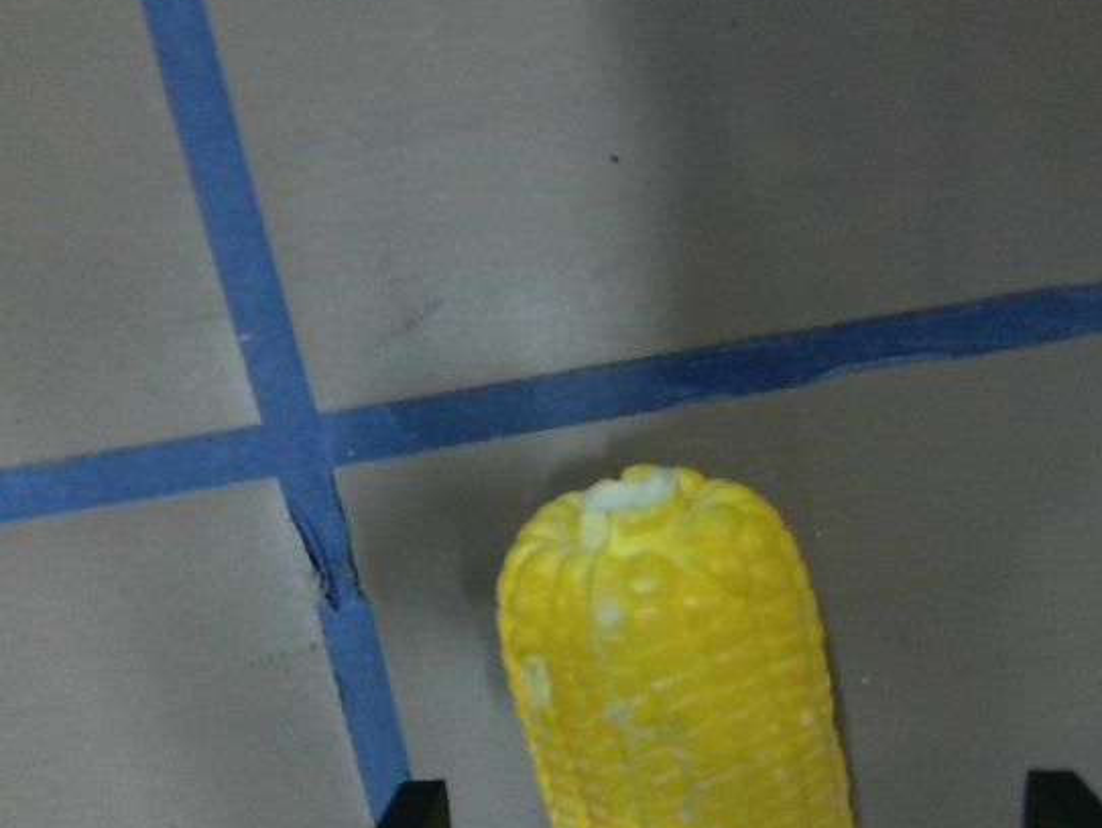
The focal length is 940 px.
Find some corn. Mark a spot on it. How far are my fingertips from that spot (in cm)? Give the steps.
Where the fingertips would meet: at (728, 799), depth ≈ 16.0 cm
Corn: at (657, 611), depth ≈ 13.4 cm
Forward = object depth - fingertip depth = 13.4 - 16.0 = -2.6 cm
Right of the fingertips ≈ -1.2 cm
Down from the fingertips ≈ -3.6 cm
Total distance = sqrt(forward^2 + right^2 + down^2) = sqrt((-2.6)^2 + (-1.2)^2 + (-3.6)^2) = 4.6 cm
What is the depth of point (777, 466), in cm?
16.9
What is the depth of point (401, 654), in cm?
17.4
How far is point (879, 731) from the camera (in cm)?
18.5
